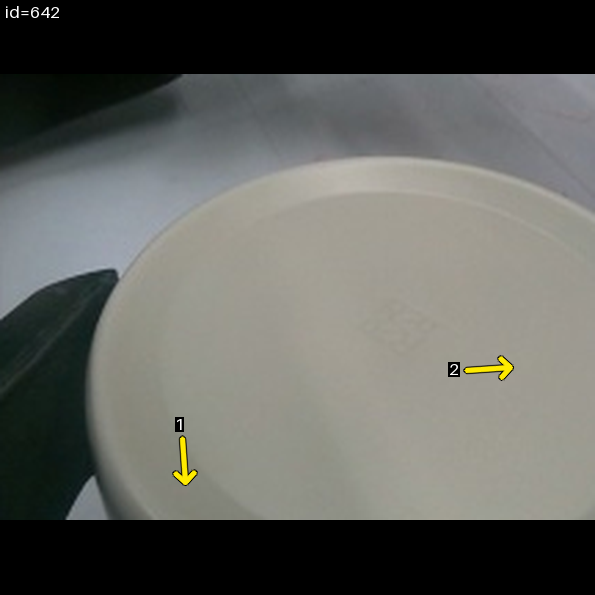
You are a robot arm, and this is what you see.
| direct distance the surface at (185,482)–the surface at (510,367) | 3.9 centimetres |
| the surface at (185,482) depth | 6.4 centimetres |
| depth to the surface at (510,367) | 7.1 centimetres |
